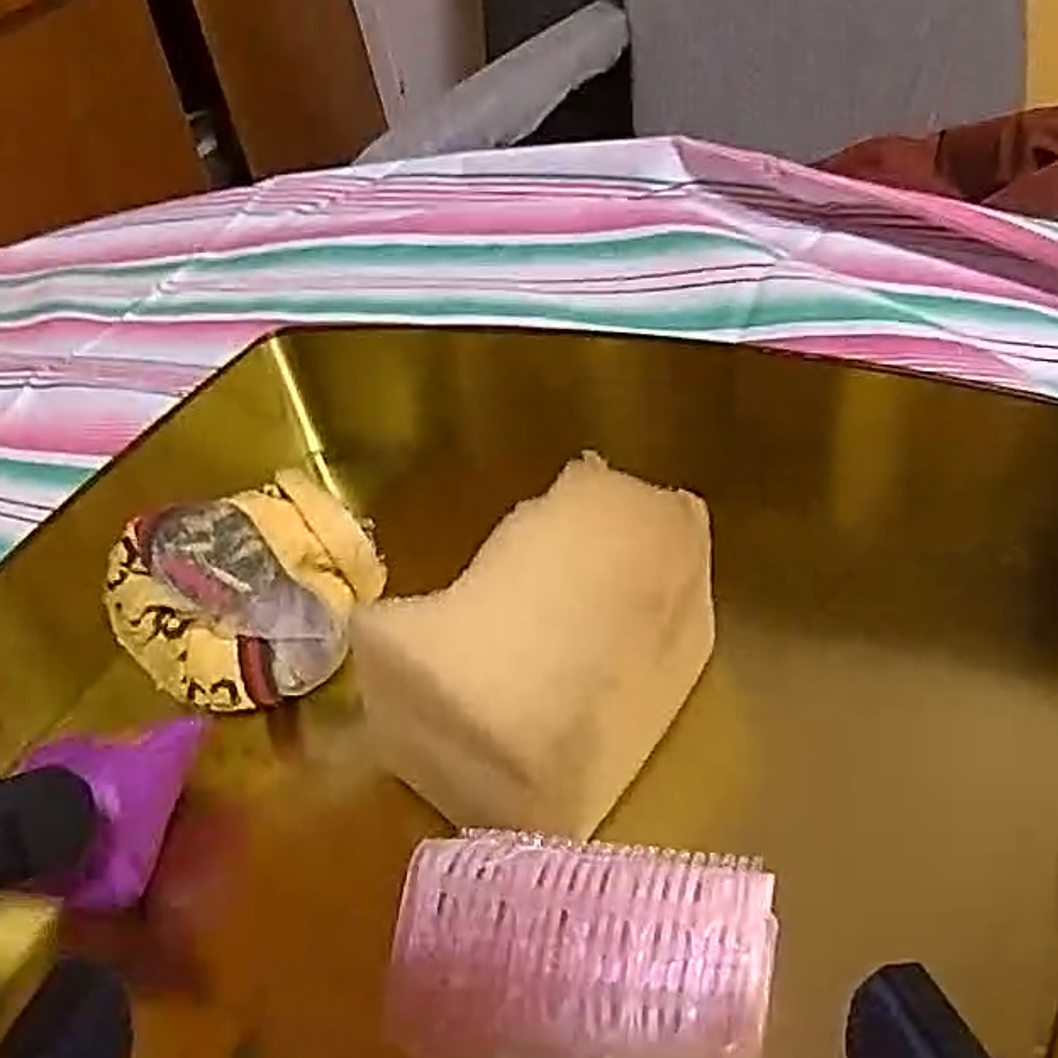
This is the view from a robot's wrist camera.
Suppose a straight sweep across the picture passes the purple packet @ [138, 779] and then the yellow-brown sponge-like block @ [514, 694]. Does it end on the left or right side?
right
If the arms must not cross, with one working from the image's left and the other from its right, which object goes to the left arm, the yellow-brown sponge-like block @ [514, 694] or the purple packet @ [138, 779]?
the purple packet
